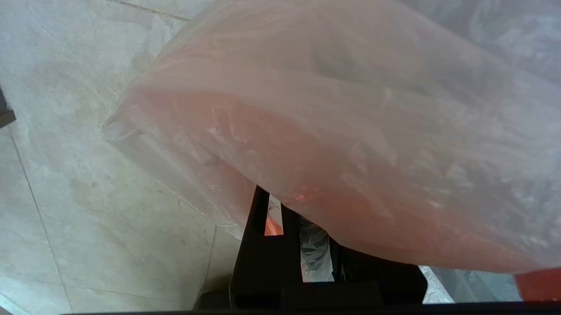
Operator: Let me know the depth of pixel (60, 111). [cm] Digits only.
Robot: 37.3
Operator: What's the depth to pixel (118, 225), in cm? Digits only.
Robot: 49.5
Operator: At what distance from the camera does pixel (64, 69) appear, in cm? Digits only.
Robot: 33.9
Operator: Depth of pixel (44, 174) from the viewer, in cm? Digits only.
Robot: 43.4
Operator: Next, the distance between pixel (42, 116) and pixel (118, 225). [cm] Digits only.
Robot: 21.1
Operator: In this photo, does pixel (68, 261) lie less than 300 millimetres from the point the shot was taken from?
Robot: no
